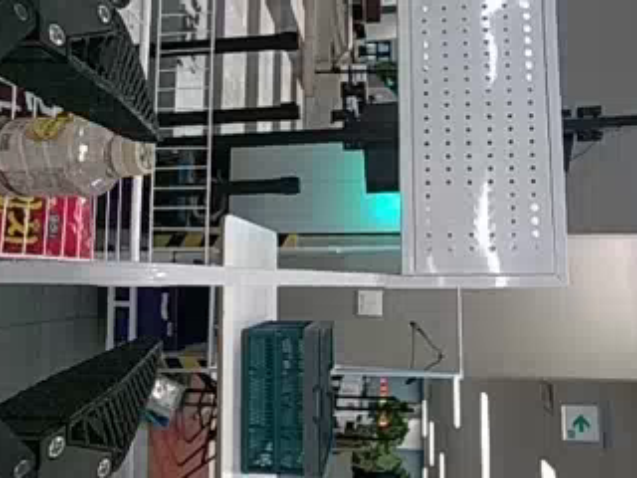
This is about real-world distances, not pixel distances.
Euclidean distance point (540, 162) to point (86, 186):
0.47 meters
farther object (point (542, 343) | point (540, 162)):
point (542, 343)
nearest to cam (point (303, 303)|point (243, 353)):
point (243, 353)
farther target (point (86, 186), point (281, 239)):
point (281, 239)
distance from camera to point (588, 341):
1.99 meters
